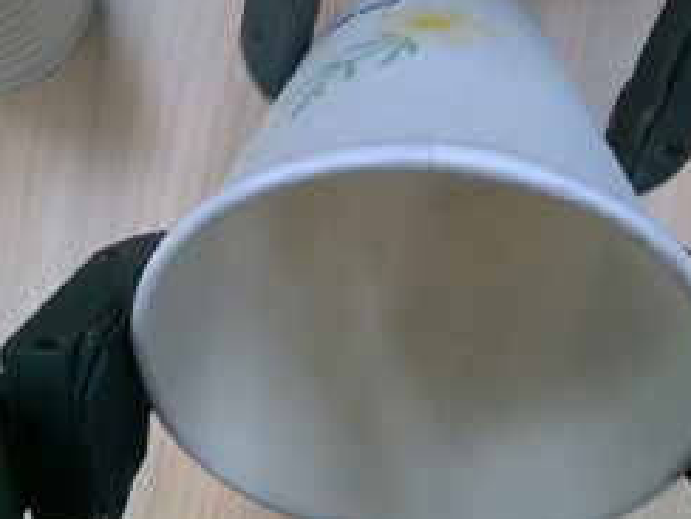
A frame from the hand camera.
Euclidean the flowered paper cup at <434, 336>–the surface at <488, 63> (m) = 0.052
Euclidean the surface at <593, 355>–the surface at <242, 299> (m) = 0.053
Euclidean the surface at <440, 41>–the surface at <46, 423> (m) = 0.065
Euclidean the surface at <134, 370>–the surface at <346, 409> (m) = 0.035
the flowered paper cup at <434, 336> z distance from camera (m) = 0.111
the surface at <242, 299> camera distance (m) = 0.095
